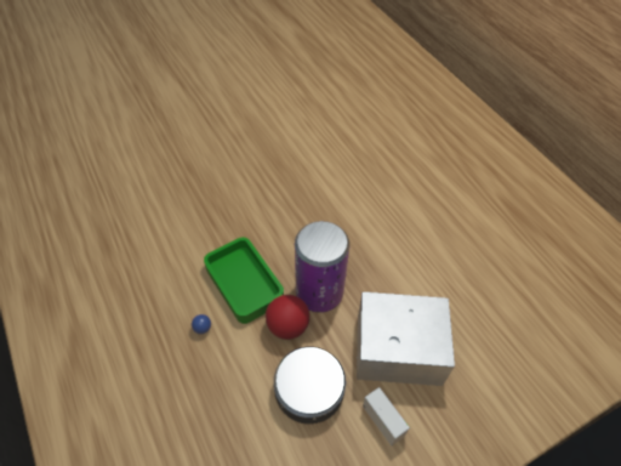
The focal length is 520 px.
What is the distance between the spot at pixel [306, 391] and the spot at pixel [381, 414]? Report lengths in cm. 8.8 cm
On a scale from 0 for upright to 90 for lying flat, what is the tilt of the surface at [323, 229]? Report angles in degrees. 90°
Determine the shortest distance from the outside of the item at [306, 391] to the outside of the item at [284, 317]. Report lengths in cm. 1.7 cm
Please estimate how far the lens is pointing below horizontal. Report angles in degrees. 54°
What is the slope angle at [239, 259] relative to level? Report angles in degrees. 0°
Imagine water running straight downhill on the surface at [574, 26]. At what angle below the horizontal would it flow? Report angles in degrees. 90°
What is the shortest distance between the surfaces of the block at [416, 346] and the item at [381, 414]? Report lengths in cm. 2.0 cm
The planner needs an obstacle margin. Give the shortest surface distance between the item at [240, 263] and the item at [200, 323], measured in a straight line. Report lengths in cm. 3.0 cm
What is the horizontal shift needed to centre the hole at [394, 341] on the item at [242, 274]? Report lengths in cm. 22.0 cm
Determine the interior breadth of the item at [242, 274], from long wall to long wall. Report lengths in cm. 6.0 cm
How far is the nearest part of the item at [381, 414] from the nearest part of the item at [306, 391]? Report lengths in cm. 2.4 cm
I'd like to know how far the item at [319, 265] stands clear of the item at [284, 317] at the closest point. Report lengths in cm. 0.5 cm
